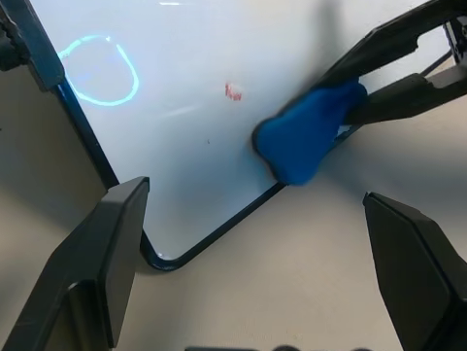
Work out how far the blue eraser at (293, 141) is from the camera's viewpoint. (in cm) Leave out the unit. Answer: 21.8
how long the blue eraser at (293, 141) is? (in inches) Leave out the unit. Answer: 2.3
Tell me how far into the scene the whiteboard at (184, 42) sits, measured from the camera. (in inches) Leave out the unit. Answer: 7.0
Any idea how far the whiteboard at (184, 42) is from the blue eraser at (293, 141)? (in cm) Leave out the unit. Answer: 8.2
